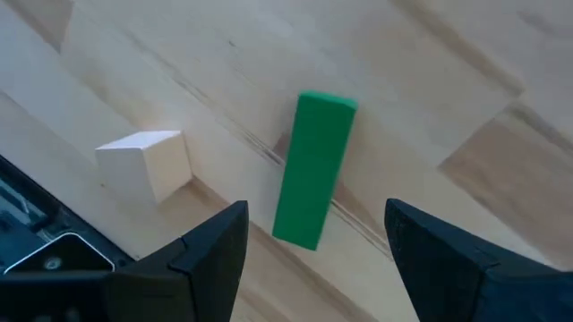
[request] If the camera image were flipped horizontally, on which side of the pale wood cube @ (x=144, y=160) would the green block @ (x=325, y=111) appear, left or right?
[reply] left
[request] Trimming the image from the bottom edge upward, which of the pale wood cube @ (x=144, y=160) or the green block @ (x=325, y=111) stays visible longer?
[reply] the green block
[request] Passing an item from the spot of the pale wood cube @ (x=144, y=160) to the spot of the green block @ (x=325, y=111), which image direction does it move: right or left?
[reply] right
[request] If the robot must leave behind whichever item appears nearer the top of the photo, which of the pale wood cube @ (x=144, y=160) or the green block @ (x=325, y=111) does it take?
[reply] the pale wood cube
